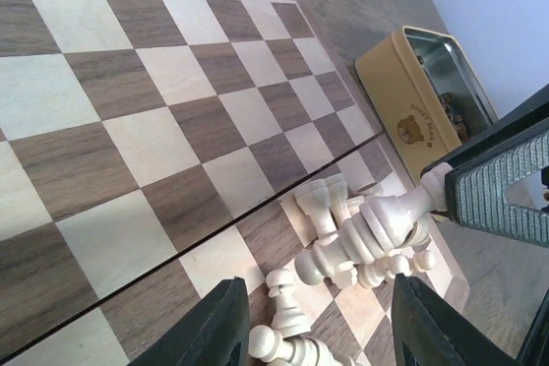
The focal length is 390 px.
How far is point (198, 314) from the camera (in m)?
0.072
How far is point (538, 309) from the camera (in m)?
0.469
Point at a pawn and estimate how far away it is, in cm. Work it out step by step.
Location: (289, 320)
Endpoints: (272, 272), (294, 335)
Apparent span = sqrt((294 - 272)^2 + (335 - 272)^2) = 67 px
Real span ≈ 2.6 cm
Depth = focal length * real span / apparent span = 390 * 2.6 / 67 = 15.1 cm
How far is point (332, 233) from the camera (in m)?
0.191
